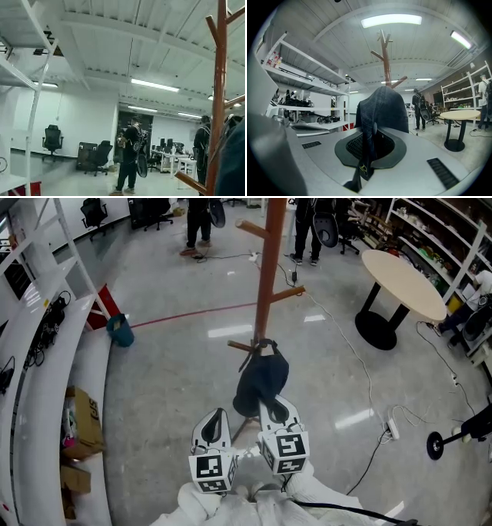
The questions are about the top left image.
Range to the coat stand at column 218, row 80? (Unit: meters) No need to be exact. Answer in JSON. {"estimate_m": 0.29}
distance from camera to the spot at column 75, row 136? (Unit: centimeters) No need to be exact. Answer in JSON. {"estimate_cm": 482}
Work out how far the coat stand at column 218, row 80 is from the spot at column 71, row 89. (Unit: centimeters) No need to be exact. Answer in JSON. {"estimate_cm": 519}
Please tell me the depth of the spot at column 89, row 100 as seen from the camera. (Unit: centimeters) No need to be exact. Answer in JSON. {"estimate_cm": 502}
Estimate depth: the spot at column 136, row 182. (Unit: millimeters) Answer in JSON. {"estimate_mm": 3314}
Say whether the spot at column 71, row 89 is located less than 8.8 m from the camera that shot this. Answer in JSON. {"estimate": true}
